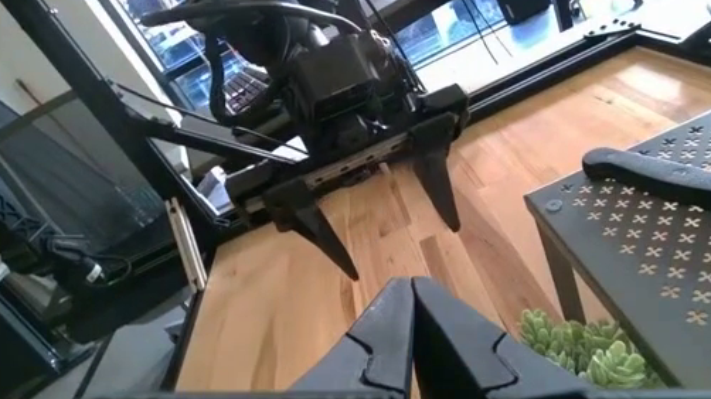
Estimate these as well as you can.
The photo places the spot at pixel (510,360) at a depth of 6.4 centimeters.
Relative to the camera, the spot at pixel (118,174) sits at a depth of 186.4 centimeters.
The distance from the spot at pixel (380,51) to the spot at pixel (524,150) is 34.3 centimeters.
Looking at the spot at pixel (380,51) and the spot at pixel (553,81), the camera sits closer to the spot at pixel (380,51).
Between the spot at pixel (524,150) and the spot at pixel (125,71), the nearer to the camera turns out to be the spot at pixel (524,150).
